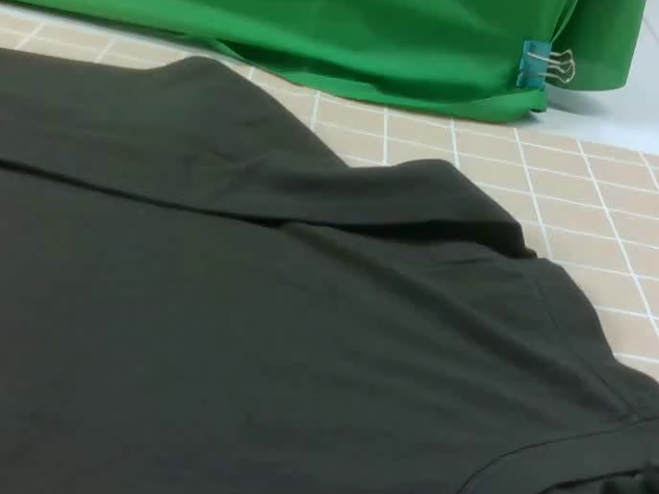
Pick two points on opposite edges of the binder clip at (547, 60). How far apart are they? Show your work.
True span ≈ 3.4 cm
Edge pixels: (543, 89), (550, 44)
Apparent span = √((550 − 543)² + (89 − 44)²) = 46 px
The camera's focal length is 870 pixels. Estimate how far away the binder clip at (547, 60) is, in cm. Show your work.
Distance = focal length × true span ÷ apparent span = 870 × 3.4 ÷ 46 = 64.3 cm
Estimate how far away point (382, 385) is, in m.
0.37
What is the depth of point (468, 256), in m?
0.47
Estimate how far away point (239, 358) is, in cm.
36.1
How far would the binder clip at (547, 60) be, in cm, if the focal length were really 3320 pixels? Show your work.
Distance = focal length × true span ÷ apparent span = 3320 × 3.4 ÷ 46 = 245.4 cm
